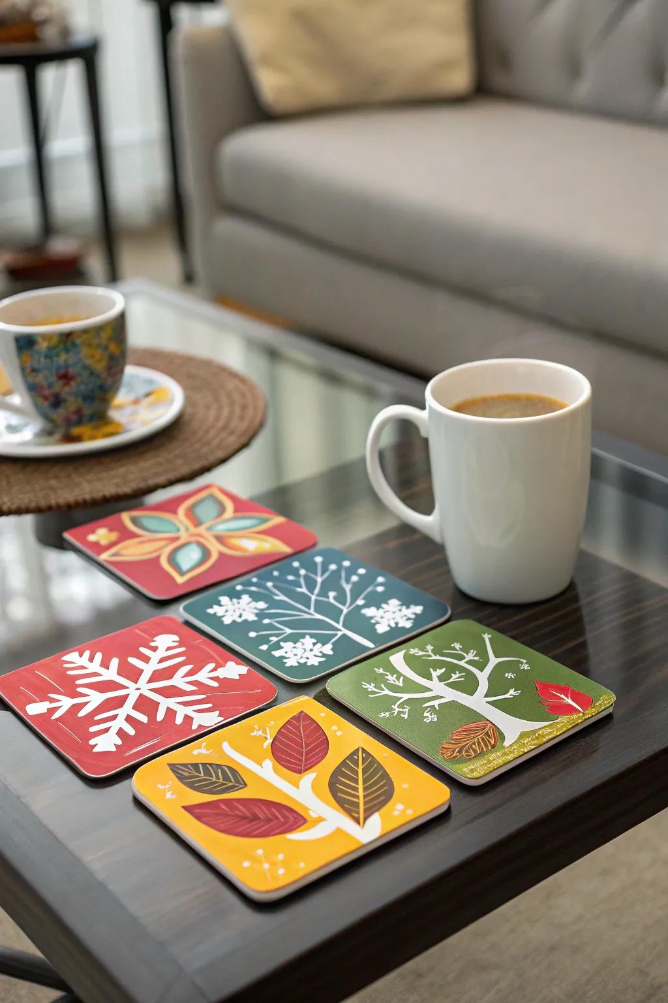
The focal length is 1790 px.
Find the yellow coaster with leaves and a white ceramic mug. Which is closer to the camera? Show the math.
Yellow coaster with leaves: at (286, 796), depth ≈ 72.8 cm
White ceramic mug: at (501, 477), depth ≈ 83.6 cm
Depths: 72.8 < 83.6
Closer to the camera: yellow coaster with leaves
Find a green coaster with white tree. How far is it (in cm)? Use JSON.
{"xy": [471, 698], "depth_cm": 78.0}
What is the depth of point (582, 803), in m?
0.734
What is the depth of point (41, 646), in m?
0.848
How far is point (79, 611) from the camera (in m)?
0.875
